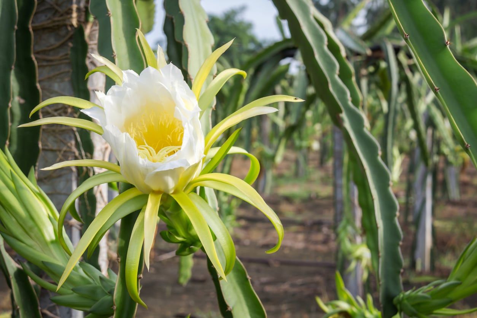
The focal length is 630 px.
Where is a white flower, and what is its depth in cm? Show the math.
Location: (153, 129)
Edge pixels: (133, 71), (173, 191)
Size in pixels = √((173 - 133)² + (191 - 71)²) = 126 px
True size ≈ 16.5 cm
Distance from the camera = focal length × true size / size in pixels = 630 × 16.5 / 126 = 82.5 cm
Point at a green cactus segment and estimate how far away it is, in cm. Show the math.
Location: (356, 168)
Edge pixels: (317, 10), (376, 271)
Size in pixels = √((376 - 317)² + (271 - 10)²) = 268 px
True size ≈ 55.1 cm
Distance from the camera = focal length × true size / size in pixels = 630 × 55.1 / 268 = 129.5 cm
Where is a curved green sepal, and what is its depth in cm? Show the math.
Location: (200, 229)
Edge pixels: (180, 192), (225, 279)
Size in pixels = √((225 - 180)² + (279 - 192)²) = 98 px
True size ≈ 12.1 cm
Distance from the camera = focal length × true size / size in pixels = 630 × 12.1 / 98 = 77.8 cm
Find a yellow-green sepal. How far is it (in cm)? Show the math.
Location: (95, 229)
Edge pixels: (58, 287), (133, 188)
Size in pixels = √((133 - 58)² + (287 - 188)²) = 124 px
True size ≈ 15.4 cm
Distance from the camera = focal length × true size / size in pixels = 630 × 15.4 / 124 = 78.2 cm
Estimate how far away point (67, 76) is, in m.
1.241
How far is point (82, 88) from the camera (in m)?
1.198
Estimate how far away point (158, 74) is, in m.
0.823
